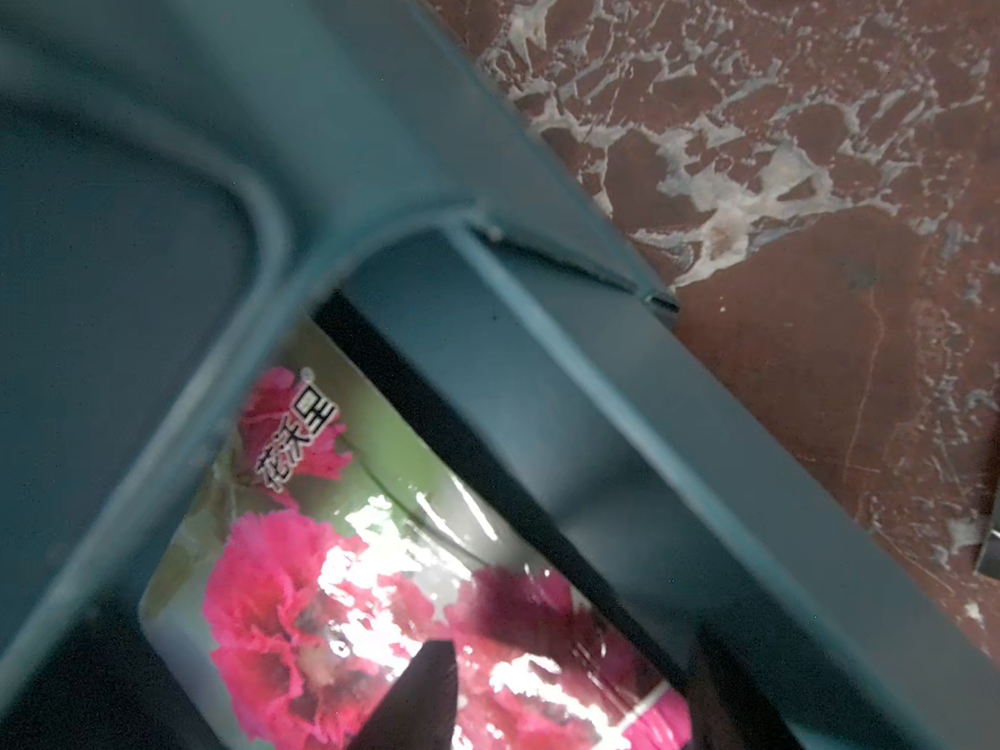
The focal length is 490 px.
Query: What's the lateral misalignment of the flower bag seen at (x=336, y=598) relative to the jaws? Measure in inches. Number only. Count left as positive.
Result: 2.1
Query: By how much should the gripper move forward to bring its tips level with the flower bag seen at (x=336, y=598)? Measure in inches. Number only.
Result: 0.7
